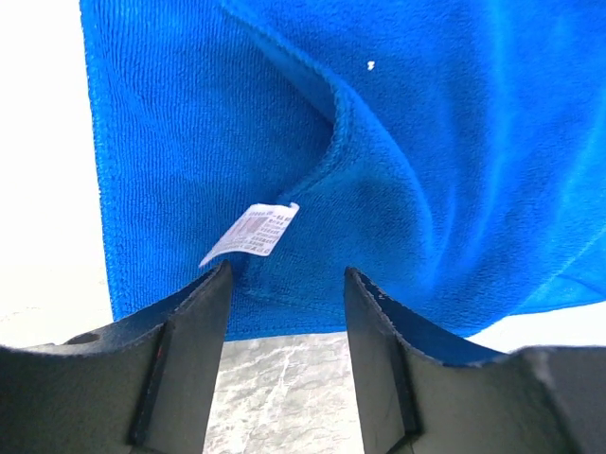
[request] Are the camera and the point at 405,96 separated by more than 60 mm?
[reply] yes
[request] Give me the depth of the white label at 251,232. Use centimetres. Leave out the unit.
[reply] 13.6
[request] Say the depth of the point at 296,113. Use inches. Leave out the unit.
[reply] 5.3
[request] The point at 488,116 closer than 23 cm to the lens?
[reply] yes
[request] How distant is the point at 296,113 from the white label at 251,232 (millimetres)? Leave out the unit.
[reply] 46
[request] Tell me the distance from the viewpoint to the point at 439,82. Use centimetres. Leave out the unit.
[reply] 14.3
